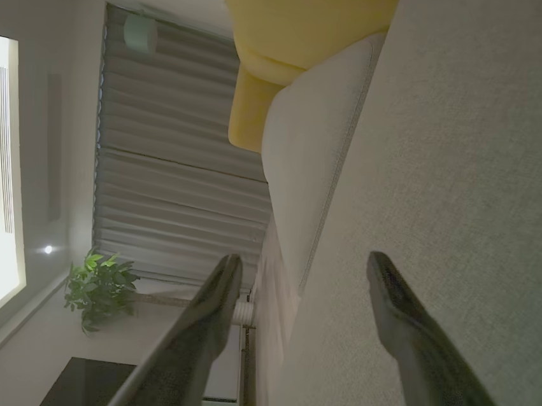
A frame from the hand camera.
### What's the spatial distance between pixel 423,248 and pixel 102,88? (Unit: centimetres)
Around 396.4 centimetres.

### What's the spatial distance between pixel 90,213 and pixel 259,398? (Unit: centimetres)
Around 279.6 centimetres.

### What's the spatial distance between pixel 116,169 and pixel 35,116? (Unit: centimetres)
Around 95.8 centimetres.

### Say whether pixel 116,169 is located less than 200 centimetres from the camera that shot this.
No.

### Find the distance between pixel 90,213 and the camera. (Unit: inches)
About 147.0 inches from the camera.

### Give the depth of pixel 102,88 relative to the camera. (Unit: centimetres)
Maybe 350.4 centimetres.

